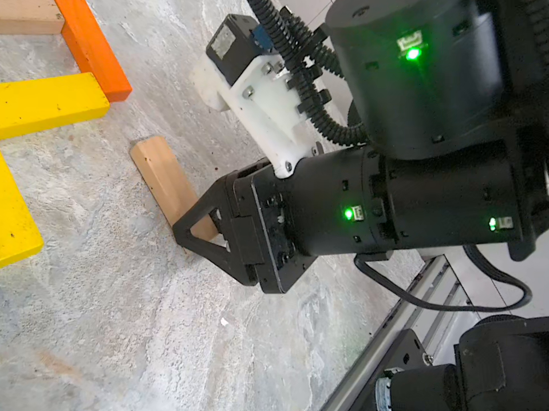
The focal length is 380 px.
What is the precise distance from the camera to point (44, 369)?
18.9 cm

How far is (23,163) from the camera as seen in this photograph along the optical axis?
0.732 feet

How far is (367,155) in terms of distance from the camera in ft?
0.699

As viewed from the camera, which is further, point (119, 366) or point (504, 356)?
point (504, 356)

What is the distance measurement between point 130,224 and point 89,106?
8.7 cm

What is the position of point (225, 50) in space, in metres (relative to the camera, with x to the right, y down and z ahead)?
(-0.032, -0.087, 0.230)

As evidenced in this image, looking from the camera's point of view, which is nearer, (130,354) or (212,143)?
(130,354)

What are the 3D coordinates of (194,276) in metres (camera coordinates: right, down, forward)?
(-0.063, 0.051, 0.285)

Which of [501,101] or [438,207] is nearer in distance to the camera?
[501,101]

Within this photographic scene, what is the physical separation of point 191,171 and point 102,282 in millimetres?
127

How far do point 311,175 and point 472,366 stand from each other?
0.204m

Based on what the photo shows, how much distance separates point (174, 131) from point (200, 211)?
4.12 inches

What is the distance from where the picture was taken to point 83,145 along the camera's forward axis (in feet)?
0.849

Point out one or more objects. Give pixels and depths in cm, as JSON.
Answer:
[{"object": "tan block", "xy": [164, 176], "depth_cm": 28.9}]

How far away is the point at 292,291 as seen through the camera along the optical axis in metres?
0.361

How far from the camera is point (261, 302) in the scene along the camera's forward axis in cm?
32.7

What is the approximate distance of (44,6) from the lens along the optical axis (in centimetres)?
26.7

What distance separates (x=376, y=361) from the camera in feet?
1.324
